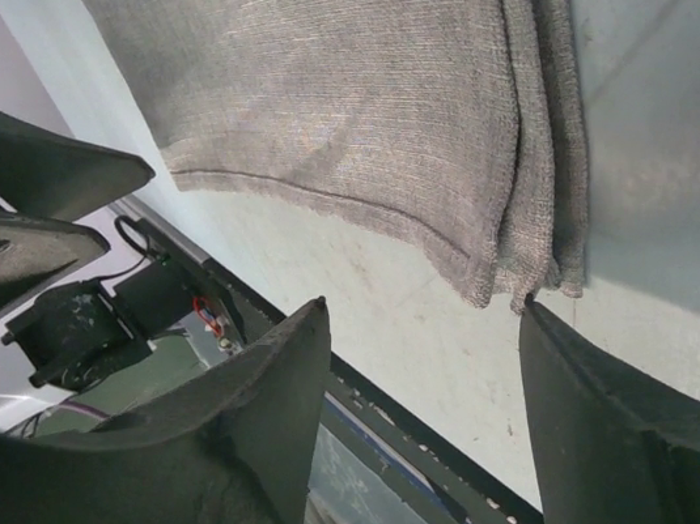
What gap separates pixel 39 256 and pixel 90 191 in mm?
57

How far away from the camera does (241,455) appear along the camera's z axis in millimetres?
82

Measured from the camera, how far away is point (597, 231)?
0.13 meters

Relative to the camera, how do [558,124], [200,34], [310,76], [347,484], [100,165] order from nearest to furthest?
1. [558,124]
2. [310,76]
3. [200,34]
4. [100,165]
5. [347,484]

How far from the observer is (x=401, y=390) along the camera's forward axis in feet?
1.04

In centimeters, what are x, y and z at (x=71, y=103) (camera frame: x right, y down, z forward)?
(-27.2, -15.7, 59.4)

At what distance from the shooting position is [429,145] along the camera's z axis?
0.16m

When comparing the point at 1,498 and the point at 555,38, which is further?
the point at 555,38

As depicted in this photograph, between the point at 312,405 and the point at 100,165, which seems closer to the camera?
the point at 312,405

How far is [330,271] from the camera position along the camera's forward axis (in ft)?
0.97

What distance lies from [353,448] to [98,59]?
13.65 inches

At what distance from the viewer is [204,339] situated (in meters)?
0.80

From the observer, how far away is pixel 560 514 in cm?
10.1

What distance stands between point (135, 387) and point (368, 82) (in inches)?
29.90

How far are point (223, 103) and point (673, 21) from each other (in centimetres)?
21.3

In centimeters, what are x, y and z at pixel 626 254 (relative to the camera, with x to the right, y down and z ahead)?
(6.7, -0.2, 12.9)

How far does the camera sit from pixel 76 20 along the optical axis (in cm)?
40.2

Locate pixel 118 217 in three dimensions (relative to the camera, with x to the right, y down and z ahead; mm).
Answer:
(-250, -50, 658)

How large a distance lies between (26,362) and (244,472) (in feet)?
1.65

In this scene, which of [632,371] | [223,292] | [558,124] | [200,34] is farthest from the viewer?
[223,292]

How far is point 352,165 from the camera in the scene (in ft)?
0.67

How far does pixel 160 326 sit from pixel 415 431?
1.050 feet

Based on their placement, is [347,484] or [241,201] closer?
[241,201]
